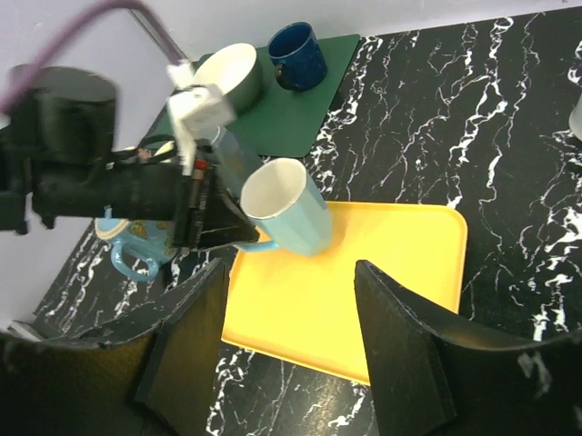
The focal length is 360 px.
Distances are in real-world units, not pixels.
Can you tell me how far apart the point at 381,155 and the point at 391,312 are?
1.493 ft

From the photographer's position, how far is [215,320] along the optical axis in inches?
4.91

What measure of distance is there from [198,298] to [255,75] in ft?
2.077

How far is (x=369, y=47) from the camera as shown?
2.138 ft

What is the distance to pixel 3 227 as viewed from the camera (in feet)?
0.868

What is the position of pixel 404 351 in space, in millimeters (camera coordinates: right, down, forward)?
(27, 32, 86)

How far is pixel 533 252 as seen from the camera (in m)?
0.375

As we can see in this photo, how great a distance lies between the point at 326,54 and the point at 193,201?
19.80 inches

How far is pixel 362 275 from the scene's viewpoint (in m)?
0.135

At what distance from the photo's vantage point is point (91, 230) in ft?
2.498

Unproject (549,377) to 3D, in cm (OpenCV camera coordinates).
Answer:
(3.1, 1.9, 4.3)

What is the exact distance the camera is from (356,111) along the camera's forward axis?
589 millimetres

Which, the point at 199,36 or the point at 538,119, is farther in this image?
the point at 199,36

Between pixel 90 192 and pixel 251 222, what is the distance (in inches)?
6.34

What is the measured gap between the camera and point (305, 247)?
0.421m

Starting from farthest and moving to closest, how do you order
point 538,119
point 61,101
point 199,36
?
point 199,36 → point 538,119 → point 61,101

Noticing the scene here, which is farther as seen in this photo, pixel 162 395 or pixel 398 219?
pixel 398 219

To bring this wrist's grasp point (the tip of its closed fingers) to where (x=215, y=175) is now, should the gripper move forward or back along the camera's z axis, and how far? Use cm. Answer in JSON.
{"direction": "forward", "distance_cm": 17.6}

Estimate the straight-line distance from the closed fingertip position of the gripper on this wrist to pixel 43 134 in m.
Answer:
0.223

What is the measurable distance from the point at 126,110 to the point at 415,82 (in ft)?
2.164

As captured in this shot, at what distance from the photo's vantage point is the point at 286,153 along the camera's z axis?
0.608 metres

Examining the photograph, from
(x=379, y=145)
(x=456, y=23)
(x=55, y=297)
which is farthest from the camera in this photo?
(x=55, y=297)

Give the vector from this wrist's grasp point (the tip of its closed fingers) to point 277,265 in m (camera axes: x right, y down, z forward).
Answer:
(-0.022, 0.042, 0.355)

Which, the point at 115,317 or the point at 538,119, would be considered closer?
the point at 538,119

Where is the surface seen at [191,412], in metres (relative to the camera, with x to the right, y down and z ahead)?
(-0.028, 0.052, 0.096)

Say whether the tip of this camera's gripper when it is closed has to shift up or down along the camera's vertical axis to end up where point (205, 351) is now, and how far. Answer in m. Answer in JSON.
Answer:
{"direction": "down", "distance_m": 0.021}

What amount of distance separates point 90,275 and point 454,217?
65.1cm
